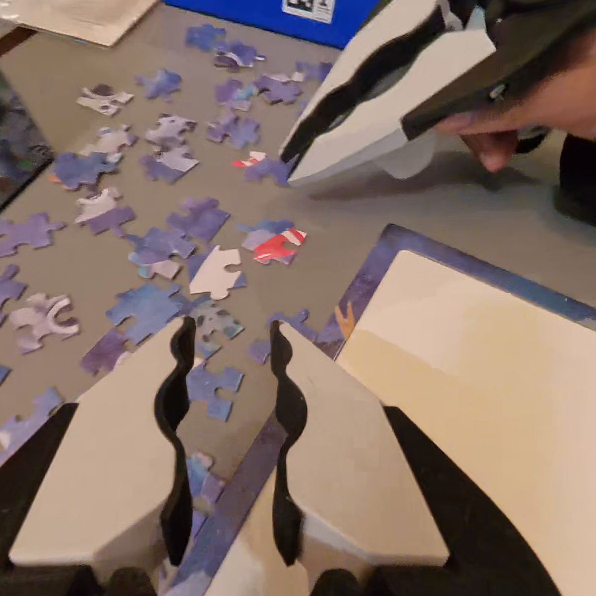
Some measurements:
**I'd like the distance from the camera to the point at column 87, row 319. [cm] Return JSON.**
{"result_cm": 20.3}

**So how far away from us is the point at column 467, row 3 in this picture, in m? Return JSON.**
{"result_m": 0.226}

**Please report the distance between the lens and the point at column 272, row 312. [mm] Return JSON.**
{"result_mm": 222}

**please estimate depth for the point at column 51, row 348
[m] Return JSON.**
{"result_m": 0.190}

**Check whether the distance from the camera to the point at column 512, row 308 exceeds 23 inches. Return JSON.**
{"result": false}

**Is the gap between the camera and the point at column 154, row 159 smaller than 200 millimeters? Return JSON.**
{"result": false}

